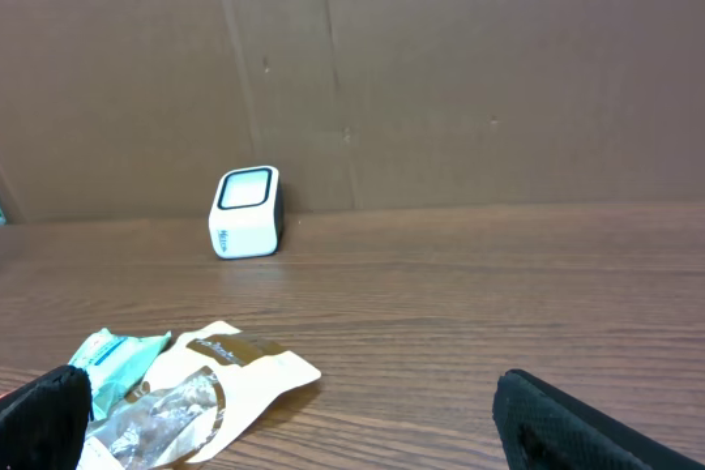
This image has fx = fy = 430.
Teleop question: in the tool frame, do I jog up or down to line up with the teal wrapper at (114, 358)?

Go down.

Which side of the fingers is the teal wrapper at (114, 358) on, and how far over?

From here, 6.4 in left.

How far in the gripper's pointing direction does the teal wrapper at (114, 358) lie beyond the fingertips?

8.7 in from the fingertips.

